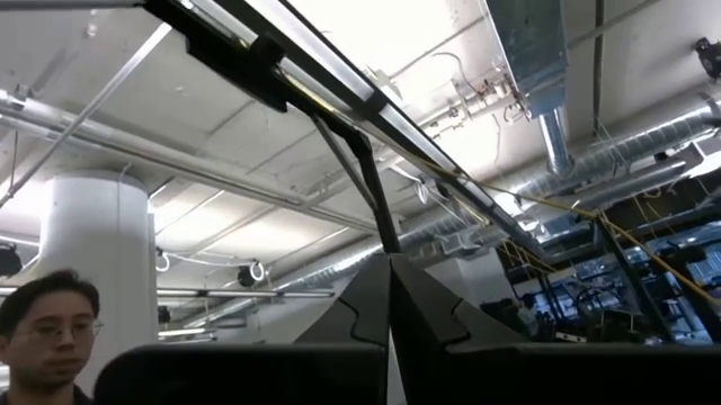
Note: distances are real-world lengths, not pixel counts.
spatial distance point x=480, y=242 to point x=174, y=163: 431 cm
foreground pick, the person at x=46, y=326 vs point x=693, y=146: the person at x=46, y=326
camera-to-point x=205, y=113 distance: 266 cm
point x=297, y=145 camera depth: 330 cm
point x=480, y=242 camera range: 550 cm
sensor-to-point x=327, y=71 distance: 150 cm
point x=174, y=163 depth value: 277 cm
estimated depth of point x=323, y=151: 346 cm
